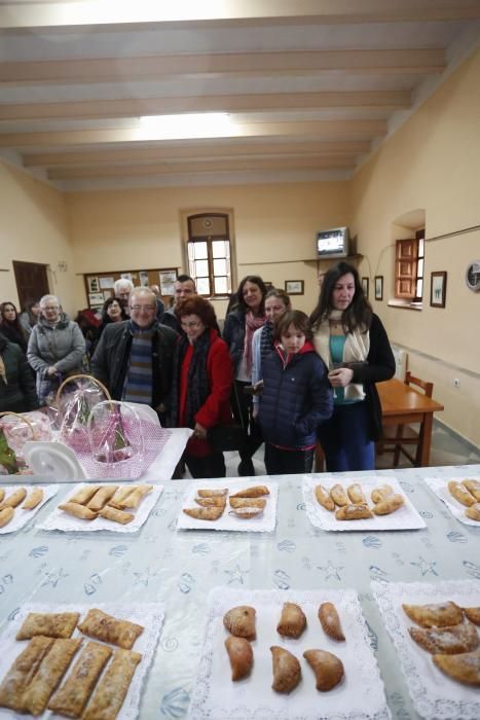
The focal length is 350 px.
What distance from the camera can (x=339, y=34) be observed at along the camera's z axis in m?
3.11

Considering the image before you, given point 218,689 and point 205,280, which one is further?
point 205,280

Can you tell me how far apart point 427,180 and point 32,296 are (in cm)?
588

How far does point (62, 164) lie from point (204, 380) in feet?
17.8

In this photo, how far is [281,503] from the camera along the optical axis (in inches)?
45.3

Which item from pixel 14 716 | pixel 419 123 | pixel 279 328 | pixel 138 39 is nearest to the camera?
pixel 14 716

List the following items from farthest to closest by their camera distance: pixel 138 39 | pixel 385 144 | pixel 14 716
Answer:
1. pixel 385 144
2. pixel 138 39
3. pixel 14 716

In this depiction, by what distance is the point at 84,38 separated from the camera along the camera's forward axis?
2.99 m

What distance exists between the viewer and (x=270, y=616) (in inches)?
30.3

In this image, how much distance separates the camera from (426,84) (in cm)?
384

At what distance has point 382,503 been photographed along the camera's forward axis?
1.08 m

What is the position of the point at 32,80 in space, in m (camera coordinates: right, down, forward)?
(-1.92, -2.58, 3.24)

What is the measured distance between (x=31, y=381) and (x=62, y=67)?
9.34 feet

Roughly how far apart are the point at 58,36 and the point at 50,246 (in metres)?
3.80

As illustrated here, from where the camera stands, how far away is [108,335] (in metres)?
2.11

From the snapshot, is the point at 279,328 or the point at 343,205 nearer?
the point at 279,328

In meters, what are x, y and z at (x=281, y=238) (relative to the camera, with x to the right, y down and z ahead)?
(0.81, -2.39, 6.88)

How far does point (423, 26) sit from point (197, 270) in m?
5.00

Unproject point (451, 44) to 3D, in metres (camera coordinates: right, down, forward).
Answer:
(1.99, -2.96, 3.30)

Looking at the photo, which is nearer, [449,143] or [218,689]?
[218,689]

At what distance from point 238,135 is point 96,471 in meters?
4.81

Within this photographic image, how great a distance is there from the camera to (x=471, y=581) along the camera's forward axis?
0.82 metres

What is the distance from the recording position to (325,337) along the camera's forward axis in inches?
70.2
